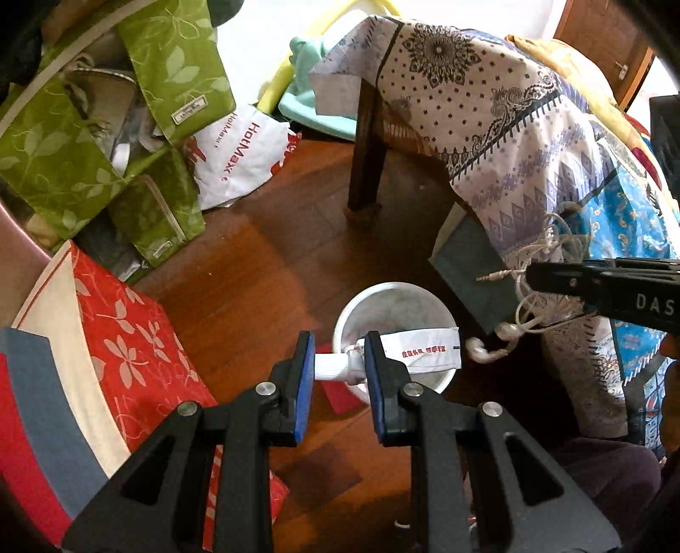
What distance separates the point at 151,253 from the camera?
53 centimetres
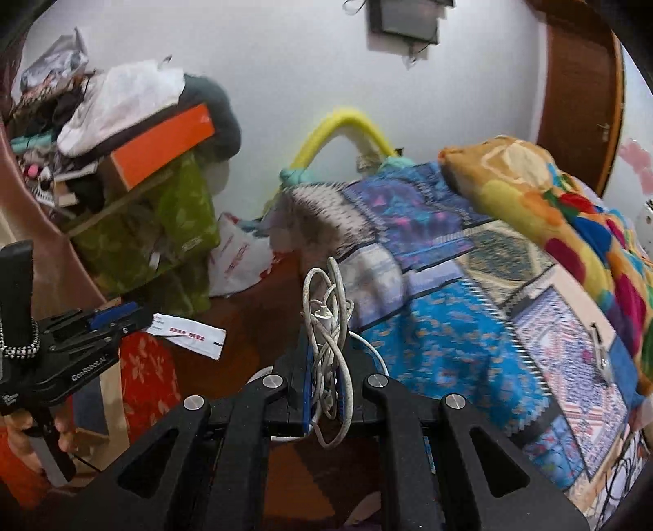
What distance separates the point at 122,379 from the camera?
40 centimetres
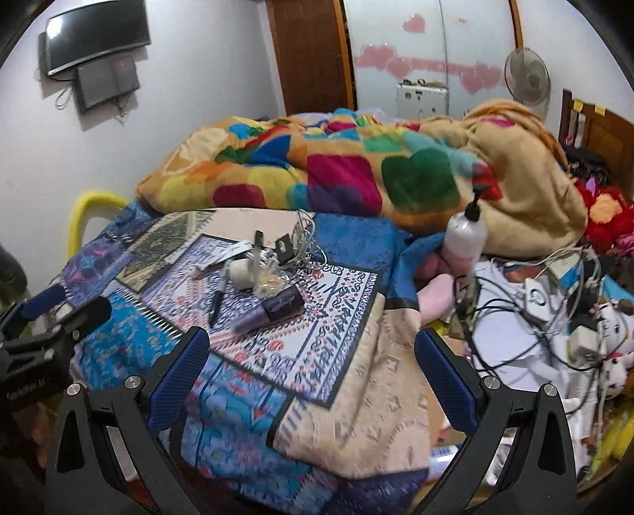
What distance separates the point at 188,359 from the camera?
9 centimetres
